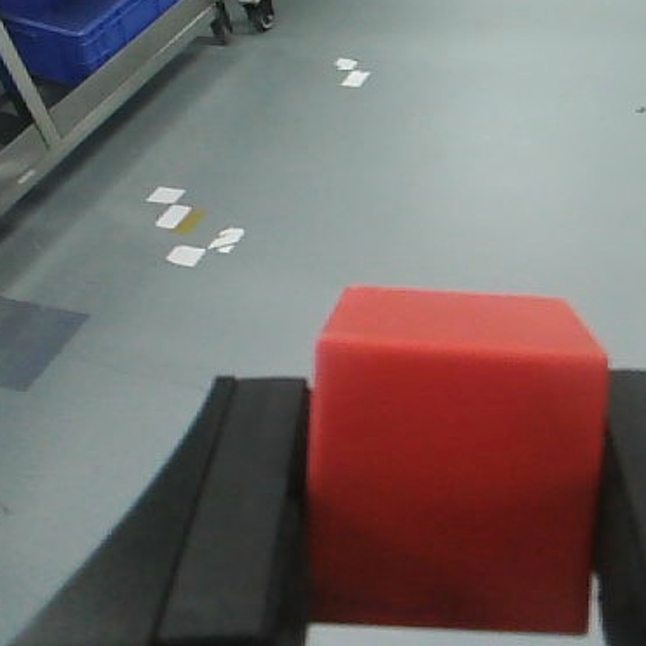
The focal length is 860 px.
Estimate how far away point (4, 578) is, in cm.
116.0
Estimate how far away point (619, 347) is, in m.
1.299
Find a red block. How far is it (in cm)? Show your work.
Pixel: (457, 429)
Edge pixels: (308, 452), (599, 469)
Size in pixels = √((599 - 308)² + (469 - 452)²) = 291 px
True size ≈ 3.5 cm
Distance from the camera = focal length · true size / size in pixels = 860 · 3.5 / 291 = 10.3 cm
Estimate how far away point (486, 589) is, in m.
0.109
